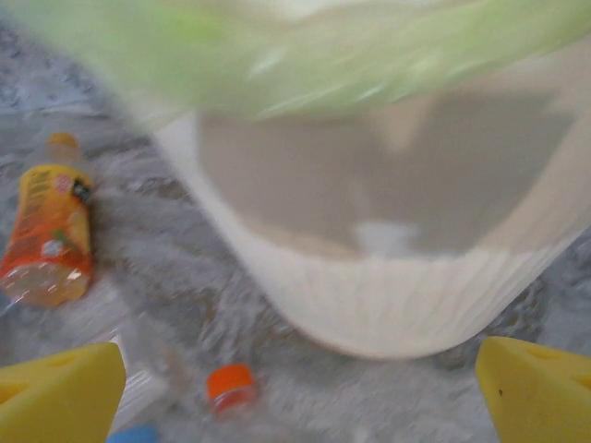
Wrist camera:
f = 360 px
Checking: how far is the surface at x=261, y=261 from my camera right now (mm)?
About 176 millimetres
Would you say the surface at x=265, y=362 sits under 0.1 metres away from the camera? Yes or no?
No
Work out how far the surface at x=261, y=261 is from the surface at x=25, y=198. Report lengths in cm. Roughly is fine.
About 27 centimetres
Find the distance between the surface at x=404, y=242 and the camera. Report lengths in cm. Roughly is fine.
About 12 centimetres
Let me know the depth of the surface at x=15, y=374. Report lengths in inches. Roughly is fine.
About 3 inches
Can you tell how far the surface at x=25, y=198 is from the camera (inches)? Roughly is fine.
About 13 inches
